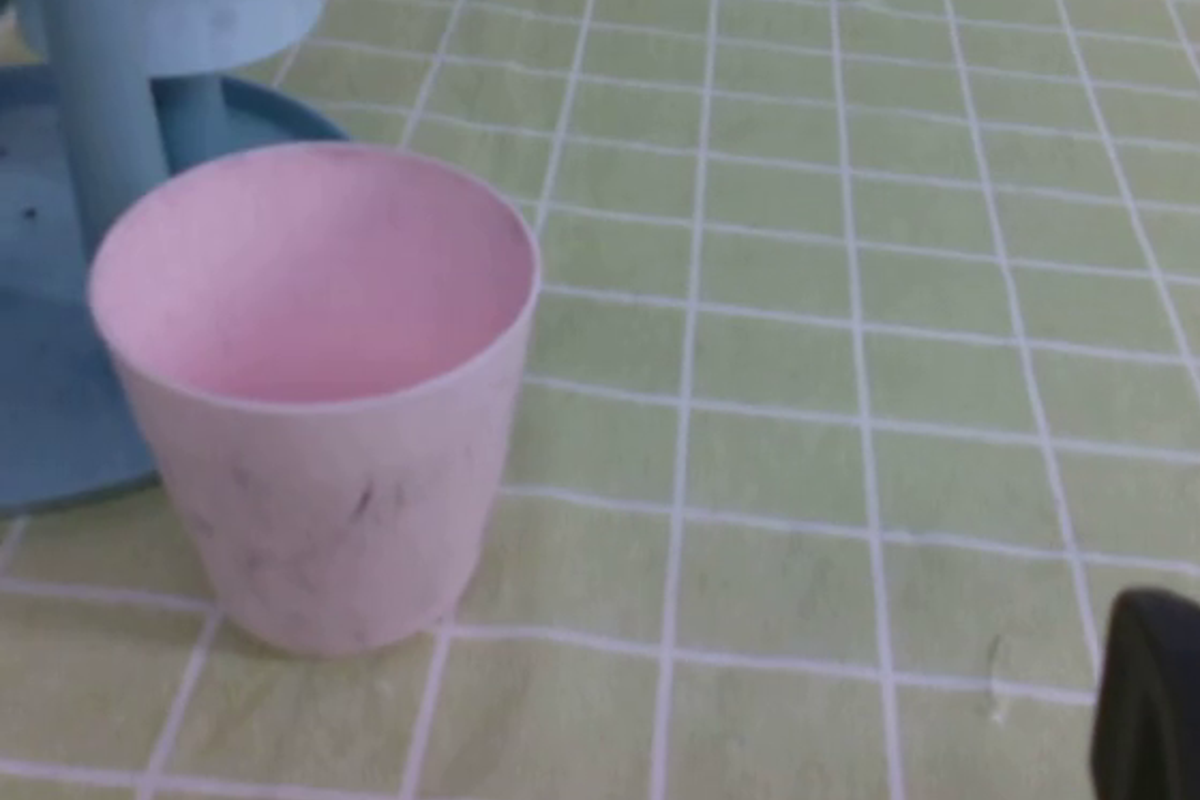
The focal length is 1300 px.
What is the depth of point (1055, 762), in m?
0.277
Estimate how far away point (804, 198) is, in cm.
42.3
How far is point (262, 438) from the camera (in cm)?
21.2
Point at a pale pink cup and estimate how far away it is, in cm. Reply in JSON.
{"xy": [311, 307], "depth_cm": 28.0}
